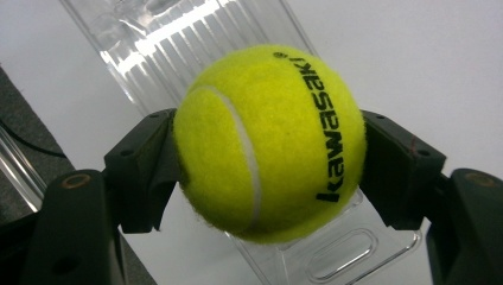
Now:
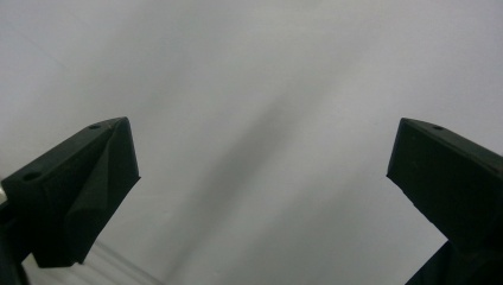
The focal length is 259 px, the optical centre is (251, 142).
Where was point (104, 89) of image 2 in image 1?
[386, 15]
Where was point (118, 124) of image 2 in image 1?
on the gripper
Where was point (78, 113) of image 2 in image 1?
[360, 26]
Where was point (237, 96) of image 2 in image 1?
[474, 55]
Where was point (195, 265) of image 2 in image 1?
hidden
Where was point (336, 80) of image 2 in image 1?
out of view
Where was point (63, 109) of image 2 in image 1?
[350, 19]
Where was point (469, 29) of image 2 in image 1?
out of view
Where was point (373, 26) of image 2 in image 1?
out of view
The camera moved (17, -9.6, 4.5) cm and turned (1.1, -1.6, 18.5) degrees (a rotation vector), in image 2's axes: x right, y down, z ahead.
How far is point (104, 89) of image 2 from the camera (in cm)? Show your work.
In image 1: (386, 15)
Lens distortion: small
Corrected for the turn = (386, 15) rotated by (-1.1, 1.6, -18.5) degrees = (347, -18)
Shift in x = 347 - 104 = 243 px
Pixels from centre = 347 - 251 = 96 px
Depth = (focal length · move right - pixels from centre · move ahead) / shift = (259 · 17 - 96 · 4.5) / 243 = (4403 - 432) / 243 = 3971 / 243 = 16.3 cm
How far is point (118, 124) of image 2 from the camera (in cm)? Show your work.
In image 1: it moves with the camera, so can't triangulate
Depth ≈ 7.8 cm
